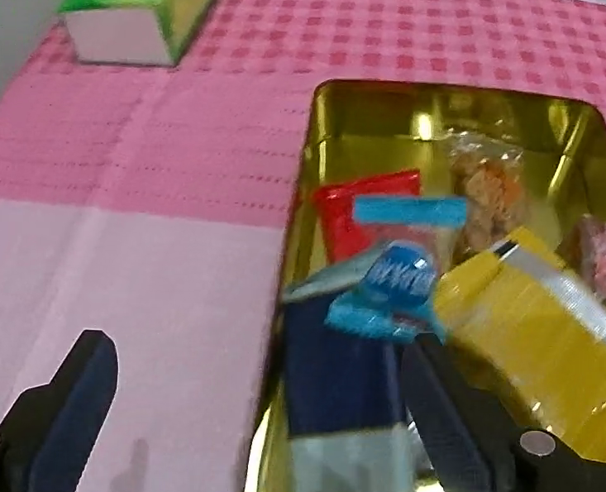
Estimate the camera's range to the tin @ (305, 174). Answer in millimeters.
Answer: Maybe 254 mm.
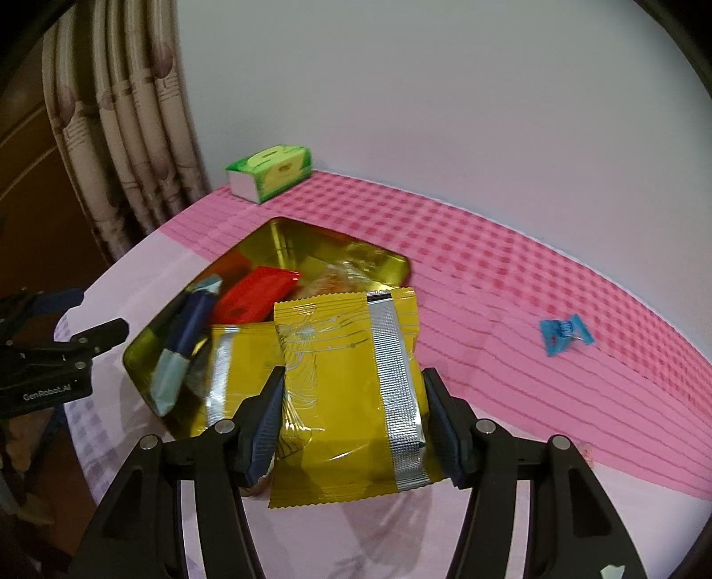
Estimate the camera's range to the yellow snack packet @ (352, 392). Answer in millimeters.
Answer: Maybe 103 mm.
